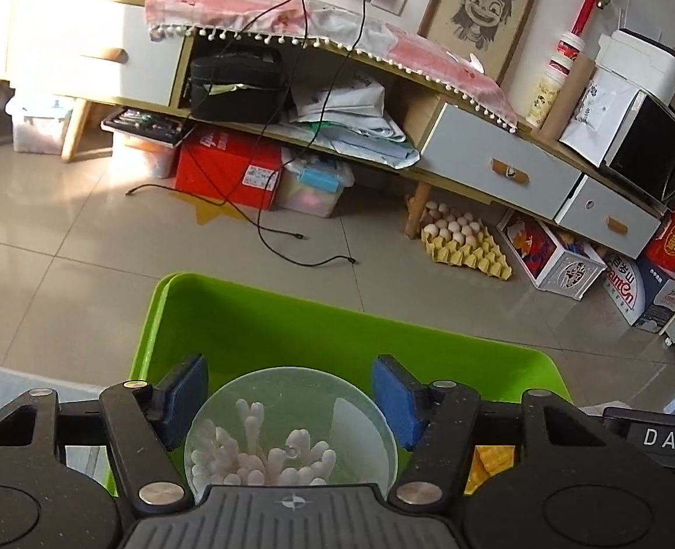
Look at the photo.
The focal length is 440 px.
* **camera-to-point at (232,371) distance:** 0.237 metres.
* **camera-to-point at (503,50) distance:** 1.072 metres.
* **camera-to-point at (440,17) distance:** 1.000 metres.
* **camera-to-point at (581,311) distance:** 1.288 metres.
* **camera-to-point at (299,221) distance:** 1.020 metres.
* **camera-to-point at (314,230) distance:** 1.021 metres.
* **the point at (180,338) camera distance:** 0.203 metres.
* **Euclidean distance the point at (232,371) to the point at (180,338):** 0.045 metres.
